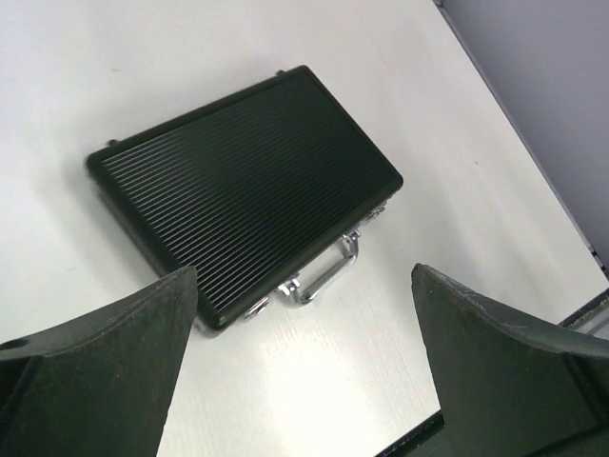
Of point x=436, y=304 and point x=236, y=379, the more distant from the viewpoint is point x=236, y=379.
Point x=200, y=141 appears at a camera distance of 38.3 cm.
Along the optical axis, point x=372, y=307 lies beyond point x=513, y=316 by 36.0 cm.
